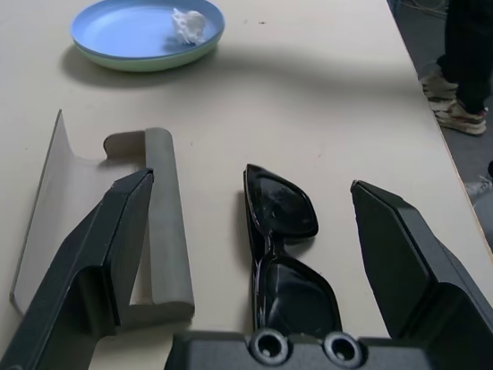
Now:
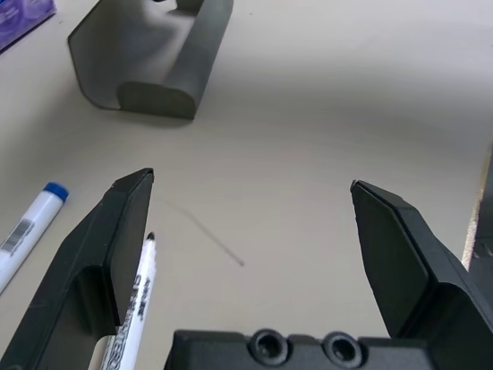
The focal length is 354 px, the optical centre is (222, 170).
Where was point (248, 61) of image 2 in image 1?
[216, 208]
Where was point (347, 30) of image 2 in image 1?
[295, 137]
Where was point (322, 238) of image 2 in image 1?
out of view
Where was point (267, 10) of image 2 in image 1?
[207, 133]
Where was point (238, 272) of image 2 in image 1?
out of view
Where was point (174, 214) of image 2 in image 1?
out of view
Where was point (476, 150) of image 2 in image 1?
[479, 248]
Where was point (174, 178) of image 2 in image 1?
out of view
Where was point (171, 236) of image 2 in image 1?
out of view
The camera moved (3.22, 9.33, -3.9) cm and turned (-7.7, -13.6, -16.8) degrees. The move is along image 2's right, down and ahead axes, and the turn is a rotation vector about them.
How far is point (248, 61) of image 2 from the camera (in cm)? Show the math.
Same point in image 1: (216, 208)
Lens distortion: small
Without the rotation = (216, 208) rotated by (7.7, 13.6, 16.8) degrees = (296, 170)
Shift in y = 170 - 61 = 109 px
Pixels from centre = 170 - 170 = 0 px
Depth = (focal length · move down - pixels from centre · move ahead) / shift = (354 · 9.33 - 0 · (-3.9)) / 109 = (3302.82 - 0) / 109 = 3302.82 / 109 = 30.3 cm
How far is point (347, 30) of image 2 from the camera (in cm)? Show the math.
Same point in image 1: (295, 137)
Lens distortion: small
Without the rotation = (295, 137) rotated by (7.7, 13.6, 16.8) degrees = (405, 122)
Shift in y = 122 - 30 = 92 px
Pixels from centre = 122 - 170 = -48 px
Depth = (focal length · move down - pixels from centre · move ahead) / shift = (354 · 9.33 - (-48) · (-3.9)) / 92 = (3302.82 - 187.2) / 92 = 3115.62 / 92 = 33.9 cm
